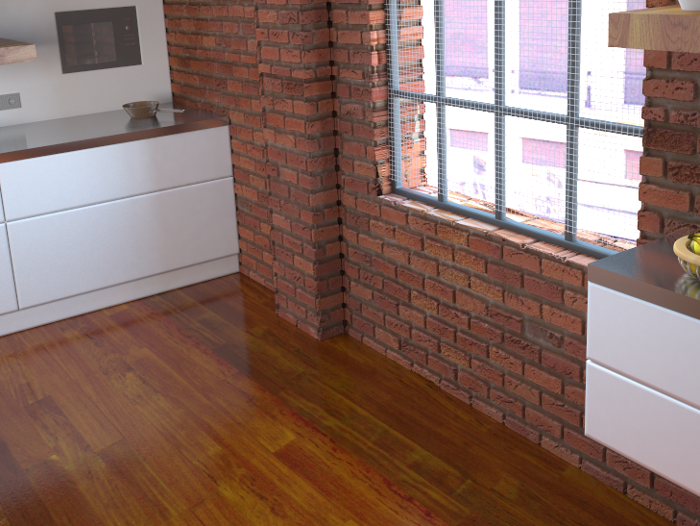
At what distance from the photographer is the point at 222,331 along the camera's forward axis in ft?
12.9

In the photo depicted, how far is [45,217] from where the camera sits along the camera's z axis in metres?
3.92

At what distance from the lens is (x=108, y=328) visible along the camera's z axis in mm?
4014

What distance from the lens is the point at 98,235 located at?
4099mm

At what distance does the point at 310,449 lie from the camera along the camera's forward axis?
2.99 metres

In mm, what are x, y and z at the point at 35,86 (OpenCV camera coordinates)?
(-1688, -943, 4407)

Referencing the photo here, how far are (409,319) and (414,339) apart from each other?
0.08 metres

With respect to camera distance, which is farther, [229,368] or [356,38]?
[229,368]

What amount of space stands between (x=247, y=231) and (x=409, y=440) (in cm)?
180

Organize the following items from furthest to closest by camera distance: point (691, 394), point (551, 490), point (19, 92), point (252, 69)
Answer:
point (19, 92), point (252, 69), point (551, 490), point (691, 394)

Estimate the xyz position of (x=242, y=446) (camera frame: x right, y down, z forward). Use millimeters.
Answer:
(-377, 635, 3026)

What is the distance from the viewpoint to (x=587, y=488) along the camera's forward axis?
8.97 ft

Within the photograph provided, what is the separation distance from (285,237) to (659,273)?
207 cm

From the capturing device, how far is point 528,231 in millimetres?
2858

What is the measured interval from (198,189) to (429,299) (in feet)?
5.26

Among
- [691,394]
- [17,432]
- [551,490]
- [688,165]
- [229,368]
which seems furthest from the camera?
[229,368]

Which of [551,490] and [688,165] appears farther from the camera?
[551,490]

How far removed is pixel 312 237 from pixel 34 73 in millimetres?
1924

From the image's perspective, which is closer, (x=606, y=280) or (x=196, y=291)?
(x=606, y=280)

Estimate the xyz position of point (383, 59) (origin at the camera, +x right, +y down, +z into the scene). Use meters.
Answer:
(0.13, -0.79, 3.24)

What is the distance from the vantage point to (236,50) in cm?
412

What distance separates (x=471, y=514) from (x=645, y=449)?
0.69 meters

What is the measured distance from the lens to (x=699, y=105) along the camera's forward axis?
2146mm
